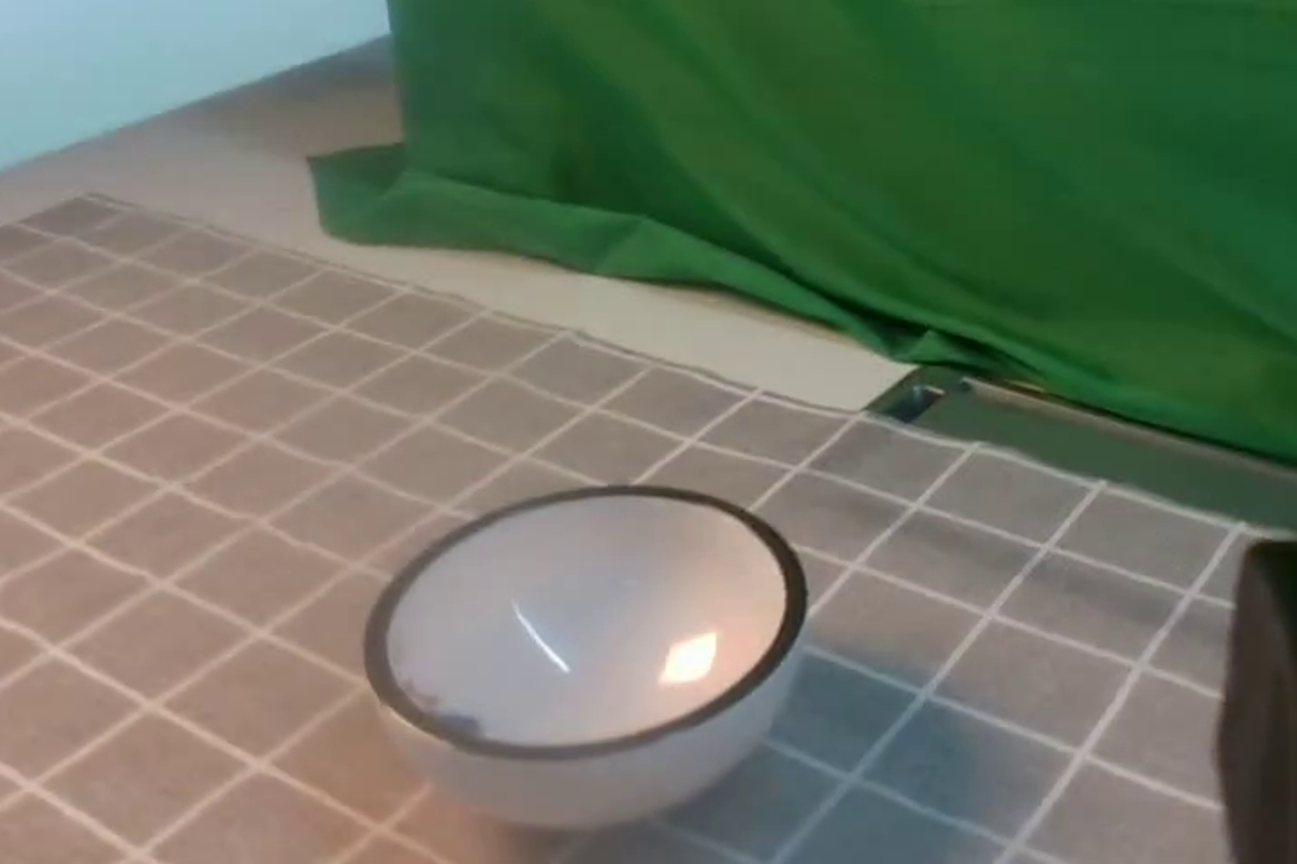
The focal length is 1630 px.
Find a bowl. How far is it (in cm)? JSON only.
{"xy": [581, 659], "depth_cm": 45.0}
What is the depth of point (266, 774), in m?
0.45
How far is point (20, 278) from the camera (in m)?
0.75
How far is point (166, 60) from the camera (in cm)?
163.2
